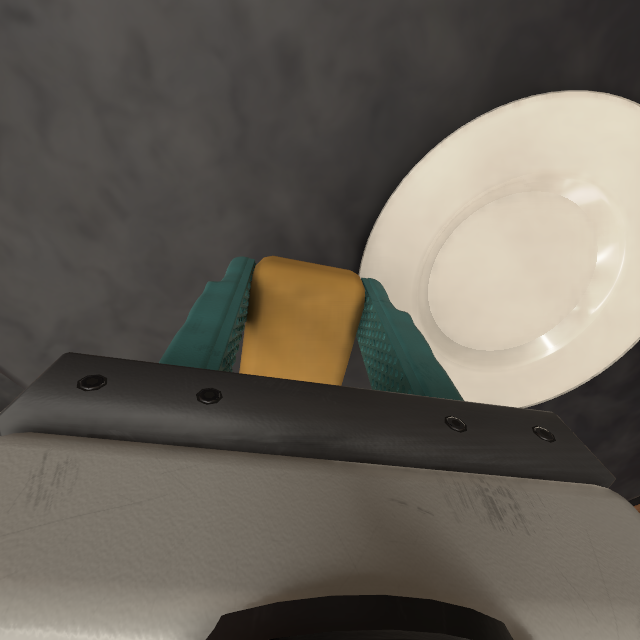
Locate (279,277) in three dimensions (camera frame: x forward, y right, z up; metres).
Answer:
(0.153, -0.018, 0.018)

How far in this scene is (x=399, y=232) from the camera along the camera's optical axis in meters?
0.21

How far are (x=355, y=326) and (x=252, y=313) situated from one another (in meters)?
0.05

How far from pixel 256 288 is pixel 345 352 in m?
0.05

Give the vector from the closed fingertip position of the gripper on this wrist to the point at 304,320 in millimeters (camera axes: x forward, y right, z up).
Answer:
(-25, 1, -16)

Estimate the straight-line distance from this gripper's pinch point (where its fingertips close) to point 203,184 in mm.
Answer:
94

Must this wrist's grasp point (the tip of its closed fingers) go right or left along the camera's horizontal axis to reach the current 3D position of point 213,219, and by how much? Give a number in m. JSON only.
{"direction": "left", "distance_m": 0.059}

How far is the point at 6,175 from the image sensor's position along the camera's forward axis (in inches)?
8.02

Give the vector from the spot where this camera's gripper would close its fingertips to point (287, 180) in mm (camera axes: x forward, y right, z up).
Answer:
(28, -12, 68)

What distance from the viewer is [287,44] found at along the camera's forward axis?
7.20 inches

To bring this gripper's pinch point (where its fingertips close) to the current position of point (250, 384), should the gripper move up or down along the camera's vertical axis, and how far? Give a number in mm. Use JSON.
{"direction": "down", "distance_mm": 29}

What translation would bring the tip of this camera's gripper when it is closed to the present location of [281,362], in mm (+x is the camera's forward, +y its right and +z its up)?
(-16, -11, -36)

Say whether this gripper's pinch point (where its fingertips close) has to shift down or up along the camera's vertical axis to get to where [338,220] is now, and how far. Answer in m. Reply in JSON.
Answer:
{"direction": "up", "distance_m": 0.048}

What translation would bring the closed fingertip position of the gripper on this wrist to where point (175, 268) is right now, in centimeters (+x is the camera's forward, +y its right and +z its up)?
(5.0, -8.8, 1.8)

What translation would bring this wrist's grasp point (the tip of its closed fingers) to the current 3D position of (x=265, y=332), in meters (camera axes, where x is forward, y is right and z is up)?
(-0.024, -0.017, -0.022)

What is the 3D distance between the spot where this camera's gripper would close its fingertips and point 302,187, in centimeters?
7.2

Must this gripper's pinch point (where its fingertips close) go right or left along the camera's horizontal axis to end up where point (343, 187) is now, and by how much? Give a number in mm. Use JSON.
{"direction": "right", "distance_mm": 22}

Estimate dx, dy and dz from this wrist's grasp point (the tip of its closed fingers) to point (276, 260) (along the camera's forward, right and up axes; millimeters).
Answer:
(-26, -12, 11)

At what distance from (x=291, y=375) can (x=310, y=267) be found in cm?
5.3

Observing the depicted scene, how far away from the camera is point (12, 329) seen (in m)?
0.25
